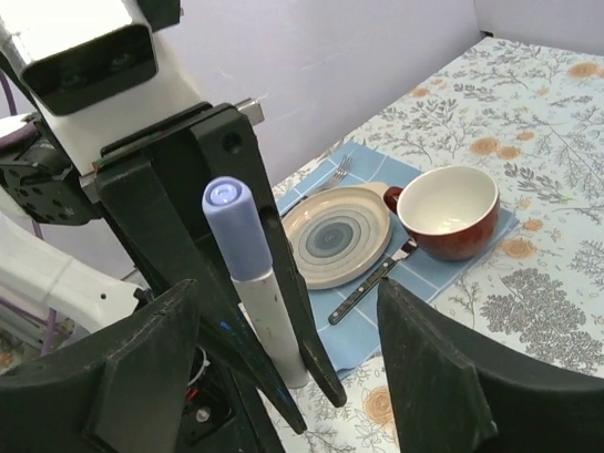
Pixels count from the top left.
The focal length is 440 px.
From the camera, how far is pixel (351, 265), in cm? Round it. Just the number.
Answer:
58
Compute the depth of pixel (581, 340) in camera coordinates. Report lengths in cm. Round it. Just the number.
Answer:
41
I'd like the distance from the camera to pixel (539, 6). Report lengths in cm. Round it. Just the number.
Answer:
74
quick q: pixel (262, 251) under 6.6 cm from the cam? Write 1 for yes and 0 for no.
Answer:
0
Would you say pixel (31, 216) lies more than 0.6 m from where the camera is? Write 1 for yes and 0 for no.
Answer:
0
